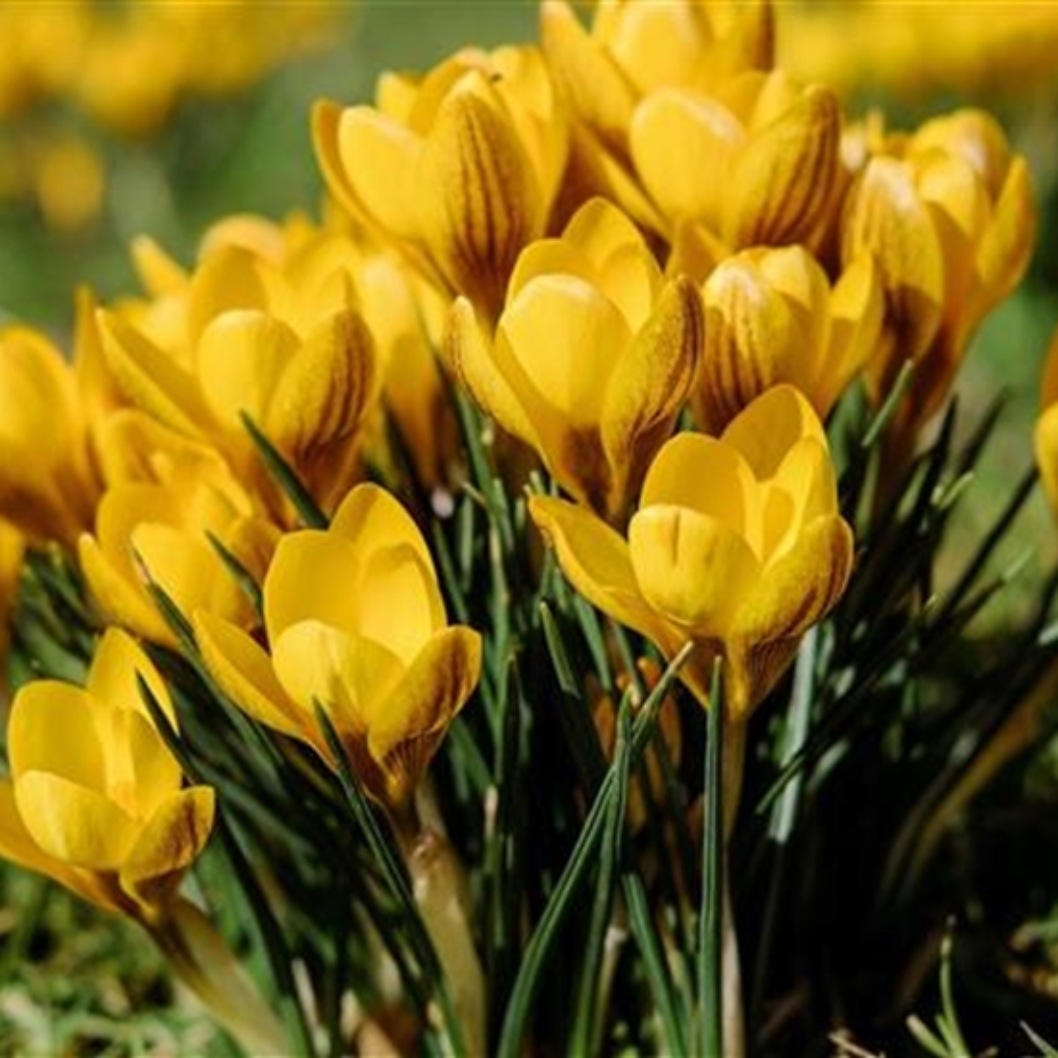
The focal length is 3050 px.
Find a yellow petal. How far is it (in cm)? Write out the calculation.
Pixel: (476, 195)
Endpoints: (468, 75), (487, 312)
Apparent size = √((487 - 468)² + (312 - 75)²) = 238 px
True size ≈ 3.0 cm
Depth = focal length × true size / apparent size = 3050 × 3.0 / 238 = 38.4 cm
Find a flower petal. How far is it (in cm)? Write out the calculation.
Pixel: (422, 708)
Endpoints: (387, 791), (466, 628)
Apparent size = √((466 - 387)² + (791 - 628)²) = 181 px
True size ≈ 2.1 cm
Depth = focal length × true size / apparent size = 3050 × 2.1 / 181 = 35.4 cm
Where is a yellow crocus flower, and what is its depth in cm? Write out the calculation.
Pixel: (720, 547)
Endpoints: (624, 624), (828, 458)
Apparent size = √((828 - 624)² + (624 - 458)²) = 263 px
True size ≈ 3.1 cm
Depth = focal length × true size / apparent size = 3050 × 3.1 / 263 = 36.0 cm
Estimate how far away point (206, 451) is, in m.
0.403
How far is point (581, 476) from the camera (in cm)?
37.6
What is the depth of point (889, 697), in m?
0.425
